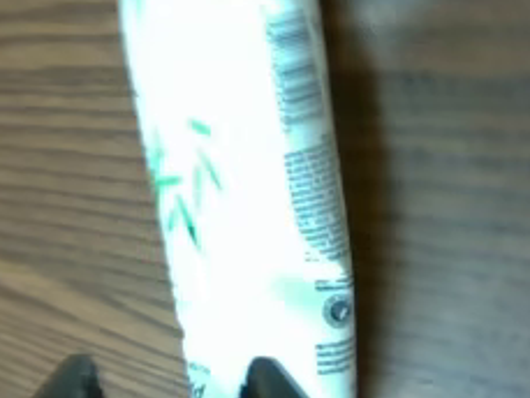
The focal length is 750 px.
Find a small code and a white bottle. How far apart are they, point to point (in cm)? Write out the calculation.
Small code: pixel (290, 35), depth ≈ 18.2 cm
White bottle: pixel (223, 24), depth ≈ 17.8 cm
Difference across the image ≈ 1.7 cm
Depth difference = 18.2 - 17.8 = 0.4 cm
Straight-line distance = √(difference across the image² + depth difference²) = √(1.7² + 0.4²) = 1.7 cm
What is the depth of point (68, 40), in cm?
24.8
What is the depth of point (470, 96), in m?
0.200
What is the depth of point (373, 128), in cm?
21.3
